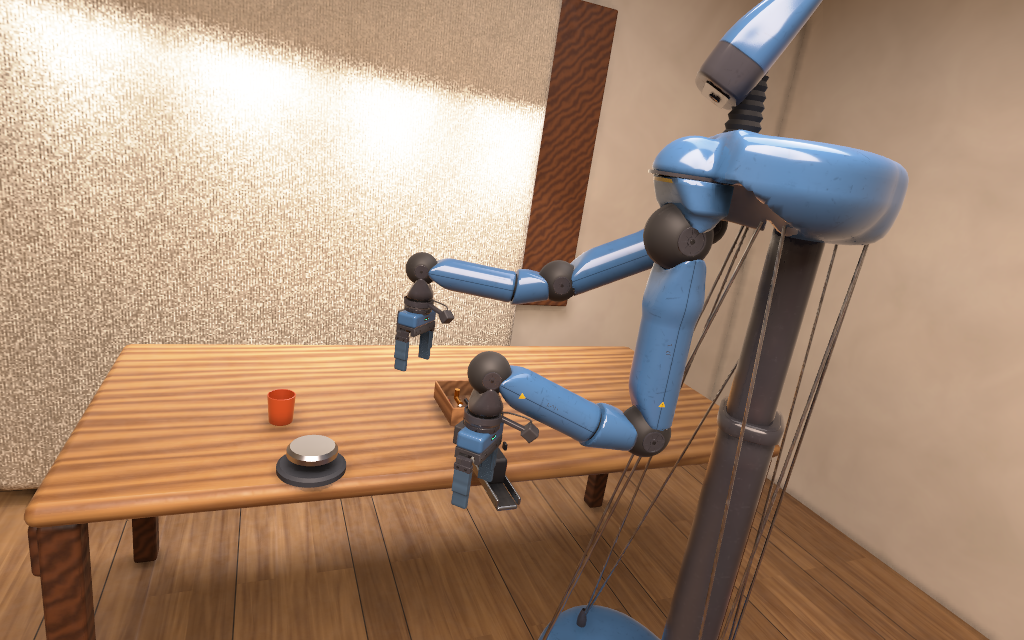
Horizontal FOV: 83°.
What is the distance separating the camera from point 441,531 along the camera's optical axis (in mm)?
2399

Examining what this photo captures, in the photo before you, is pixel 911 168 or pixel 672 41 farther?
pixel 672 41

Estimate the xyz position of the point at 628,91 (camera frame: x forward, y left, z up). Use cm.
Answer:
(281.6, -56.2, 110.2)

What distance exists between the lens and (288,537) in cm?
223.4

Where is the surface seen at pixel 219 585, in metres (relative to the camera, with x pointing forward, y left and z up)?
(1.962, 0.983, -0.892)

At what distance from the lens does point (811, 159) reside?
794 millimetres

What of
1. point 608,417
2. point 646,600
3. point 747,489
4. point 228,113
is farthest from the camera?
point 646,600

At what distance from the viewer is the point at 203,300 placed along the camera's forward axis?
7.221 feet

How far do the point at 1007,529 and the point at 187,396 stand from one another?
113.01 inches

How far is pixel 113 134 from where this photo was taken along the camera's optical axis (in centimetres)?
194.1

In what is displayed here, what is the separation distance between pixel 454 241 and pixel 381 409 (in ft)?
3.397

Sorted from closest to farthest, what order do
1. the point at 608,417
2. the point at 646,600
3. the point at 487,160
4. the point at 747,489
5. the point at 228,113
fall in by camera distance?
the point at 608,417
the point at 747,489
the point at 228,113
the point at 646,600
the point at 487,160

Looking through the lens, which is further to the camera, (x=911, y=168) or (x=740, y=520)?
(x=911, y=168)

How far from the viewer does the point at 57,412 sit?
84.09 inches

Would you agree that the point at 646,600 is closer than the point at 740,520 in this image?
No

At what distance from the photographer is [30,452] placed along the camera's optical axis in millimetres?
2144

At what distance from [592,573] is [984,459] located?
5.221ft

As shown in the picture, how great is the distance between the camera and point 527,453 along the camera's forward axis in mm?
1530

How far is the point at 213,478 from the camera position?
1235 mm

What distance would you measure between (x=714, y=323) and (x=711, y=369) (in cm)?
30.4

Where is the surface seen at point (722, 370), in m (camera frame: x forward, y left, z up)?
(3.575, -1.289, -0.309)

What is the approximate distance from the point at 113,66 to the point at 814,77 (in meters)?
3.100

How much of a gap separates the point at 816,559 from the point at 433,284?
2.077 meters
